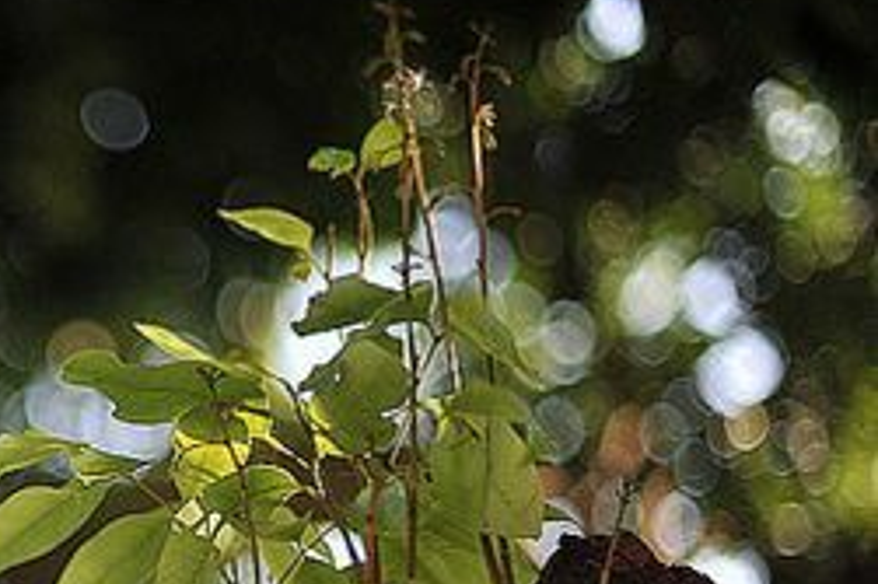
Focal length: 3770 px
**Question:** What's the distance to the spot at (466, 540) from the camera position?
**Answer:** 1.32 m or so.

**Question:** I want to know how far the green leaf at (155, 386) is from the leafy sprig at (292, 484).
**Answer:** 0.07 m or so.

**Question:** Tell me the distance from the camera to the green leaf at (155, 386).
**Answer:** It's 1.32 m away.

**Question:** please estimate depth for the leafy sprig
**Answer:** Maybe 1.36 m.

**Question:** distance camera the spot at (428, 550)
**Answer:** I'd estimate 1.33 m.

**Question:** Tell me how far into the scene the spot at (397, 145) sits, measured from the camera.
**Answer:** 1.42 m or so.

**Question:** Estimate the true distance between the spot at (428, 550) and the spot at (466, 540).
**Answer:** roughly 0.02 m

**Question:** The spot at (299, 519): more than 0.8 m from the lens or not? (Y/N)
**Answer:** Y

